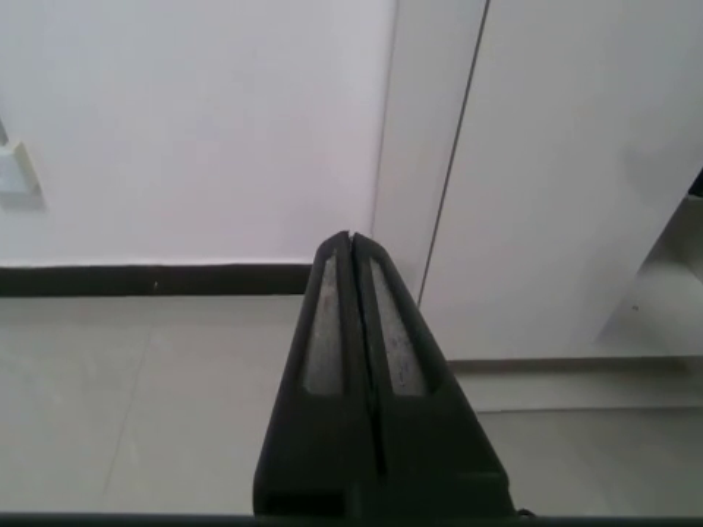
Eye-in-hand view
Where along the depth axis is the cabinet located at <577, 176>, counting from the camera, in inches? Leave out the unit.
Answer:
20.6
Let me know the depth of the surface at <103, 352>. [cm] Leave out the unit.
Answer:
80.0
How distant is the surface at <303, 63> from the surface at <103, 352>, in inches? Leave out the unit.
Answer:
23.3
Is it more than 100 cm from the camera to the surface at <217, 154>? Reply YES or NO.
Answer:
NO
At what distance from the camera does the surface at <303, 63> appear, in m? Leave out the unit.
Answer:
0.689
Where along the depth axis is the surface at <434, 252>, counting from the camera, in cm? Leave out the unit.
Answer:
55.7
